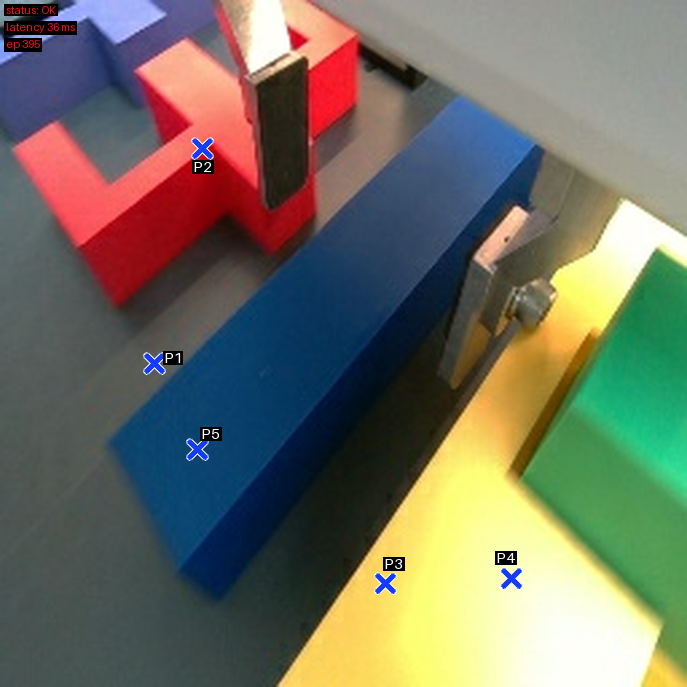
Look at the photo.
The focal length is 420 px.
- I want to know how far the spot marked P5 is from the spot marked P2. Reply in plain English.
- About 11 cm, straight-line.
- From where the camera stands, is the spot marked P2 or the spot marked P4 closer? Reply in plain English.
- the spot marked P4
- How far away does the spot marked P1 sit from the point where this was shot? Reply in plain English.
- 17 cm or so.
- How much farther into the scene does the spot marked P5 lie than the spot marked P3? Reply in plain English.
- It's 3 cm deeper.
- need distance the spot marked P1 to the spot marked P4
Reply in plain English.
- Best guess: 14 cm.
